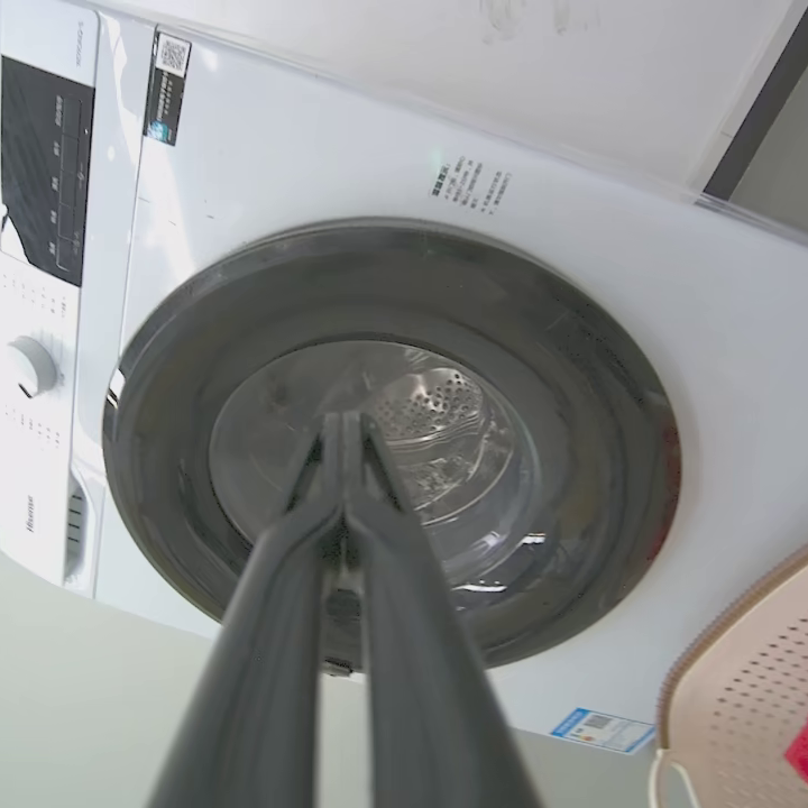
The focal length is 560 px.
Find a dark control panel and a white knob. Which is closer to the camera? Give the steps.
Dark control panel: pixel (46, 170), depth: about 42.0 cm
White knob: pixel (31, 366), depth: about 49.6 cm
Comparison: 42.0 < 49.6
Closer to the camera: dark control panel
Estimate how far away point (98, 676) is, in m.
1.23
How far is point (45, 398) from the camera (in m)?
0.53
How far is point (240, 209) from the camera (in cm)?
40.5
